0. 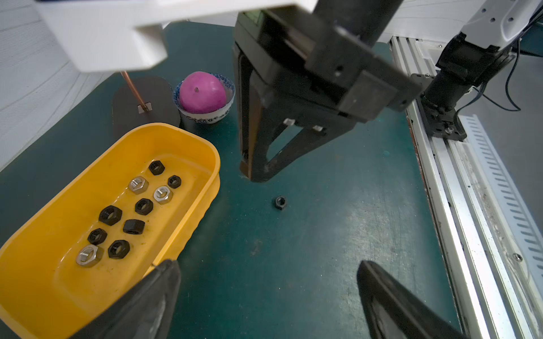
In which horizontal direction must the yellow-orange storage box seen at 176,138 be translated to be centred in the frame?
right
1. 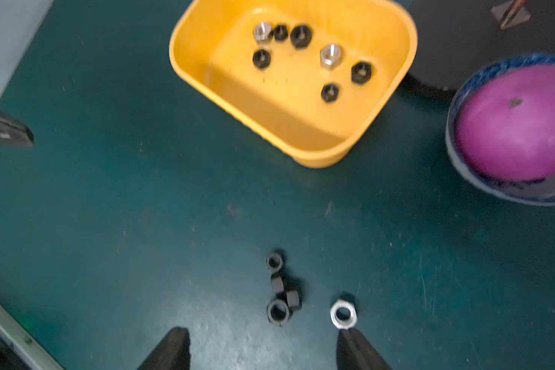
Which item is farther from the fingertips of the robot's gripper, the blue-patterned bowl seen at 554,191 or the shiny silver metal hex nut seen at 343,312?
the blue-patterned bowl
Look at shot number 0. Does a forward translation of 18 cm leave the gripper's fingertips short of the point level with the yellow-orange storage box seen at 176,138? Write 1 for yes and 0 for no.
1
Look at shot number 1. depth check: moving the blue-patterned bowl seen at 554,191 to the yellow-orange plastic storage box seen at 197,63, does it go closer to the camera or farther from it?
farther
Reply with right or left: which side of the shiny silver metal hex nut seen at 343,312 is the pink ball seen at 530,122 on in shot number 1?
right
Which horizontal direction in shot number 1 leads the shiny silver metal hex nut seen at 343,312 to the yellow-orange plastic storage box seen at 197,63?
left
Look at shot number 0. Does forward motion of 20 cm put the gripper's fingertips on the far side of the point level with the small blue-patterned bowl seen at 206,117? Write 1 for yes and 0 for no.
0
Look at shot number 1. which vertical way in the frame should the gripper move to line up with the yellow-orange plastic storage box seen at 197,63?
up
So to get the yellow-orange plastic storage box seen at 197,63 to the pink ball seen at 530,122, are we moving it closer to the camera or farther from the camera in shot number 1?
closer
